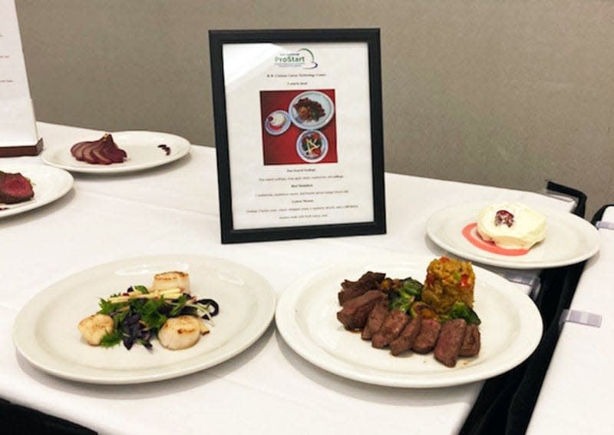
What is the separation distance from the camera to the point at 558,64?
2.47 meters

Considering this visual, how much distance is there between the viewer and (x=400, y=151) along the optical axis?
2.89 m

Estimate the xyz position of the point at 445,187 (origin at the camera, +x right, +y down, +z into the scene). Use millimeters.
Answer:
(313, -68, 1507)

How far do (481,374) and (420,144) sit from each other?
7.01 feet

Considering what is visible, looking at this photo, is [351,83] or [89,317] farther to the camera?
[351,83]

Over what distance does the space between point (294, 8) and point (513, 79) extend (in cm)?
98

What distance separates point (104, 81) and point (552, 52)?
224cm

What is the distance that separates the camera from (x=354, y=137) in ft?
4.06

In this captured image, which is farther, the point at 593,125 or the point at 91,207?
the point at 593,125

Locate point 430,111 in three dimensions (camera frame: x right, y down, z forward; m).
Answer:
(0.51, -0.44, 2.76)

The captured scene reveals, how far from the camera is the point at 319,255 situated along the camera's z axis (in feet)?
3.85

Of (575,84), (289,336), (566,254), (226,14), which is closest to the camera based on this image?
(289,336)

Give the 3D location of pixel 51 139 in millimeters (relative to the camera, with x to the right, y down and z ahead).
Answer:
(-721, -219, 1878)

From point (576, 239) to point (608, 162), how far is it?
1482 millimetres

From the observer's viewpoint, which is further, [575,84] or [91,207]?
[575,84]

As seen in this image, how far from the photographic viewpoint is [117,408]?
78 cm

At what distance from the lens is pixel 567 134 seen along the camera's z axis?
253 centimetres

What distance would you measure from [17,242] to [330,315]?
652 millimetres

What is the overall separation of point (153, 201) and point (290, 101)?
1.36 ft

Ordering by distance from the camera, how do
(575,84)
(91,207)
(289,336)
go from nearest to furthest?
(289,336)
(91,207)
(575,84)

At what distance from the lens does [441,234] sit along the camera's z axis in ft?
3.96

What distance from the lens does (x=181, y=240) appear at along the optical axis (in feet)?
4.11

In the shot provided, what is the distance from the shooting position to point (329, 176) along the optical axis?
1.24 m
